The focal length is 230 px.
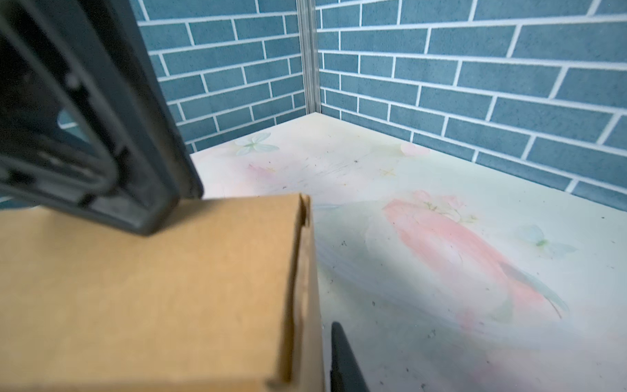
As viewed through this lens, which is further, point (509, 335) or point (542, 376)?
point (509, 335)

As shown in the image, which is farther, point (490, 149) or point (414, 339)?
point (490, 149)

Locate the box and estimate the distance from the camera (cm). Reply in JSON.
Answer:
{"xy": [139, 289], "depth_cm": 5.4}

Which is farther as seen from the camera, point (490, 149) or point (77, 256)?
point (490, 149)

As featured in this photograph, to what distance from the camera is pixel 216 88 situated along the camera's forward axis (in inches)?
20.71

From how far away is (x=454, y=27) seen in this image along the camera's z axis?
36.4 cm

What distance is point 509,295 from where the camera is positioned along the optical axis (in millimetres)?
201

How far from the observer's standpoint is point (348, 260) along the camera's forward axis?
243 millimetres

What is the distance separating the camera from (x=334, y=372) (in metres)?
0.073

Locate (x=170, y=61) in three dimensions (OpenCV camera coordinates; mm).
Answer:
(-275, -242, 458)

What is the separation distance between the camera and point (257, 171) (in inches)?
16.15

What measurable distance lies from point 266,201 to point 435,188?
32.0cm

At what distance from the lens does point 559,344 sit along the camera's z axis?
16.8 cm

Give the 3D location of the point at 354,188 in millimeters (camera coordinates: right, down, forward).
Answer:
(61, -9, 345)

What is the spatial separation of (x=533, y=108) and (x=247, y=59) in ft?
1.762

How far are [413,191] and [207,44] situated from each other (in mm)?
483

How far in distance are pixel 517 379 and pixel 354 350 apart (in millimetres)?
110

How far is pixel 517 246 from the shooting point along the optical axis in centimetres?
24.2
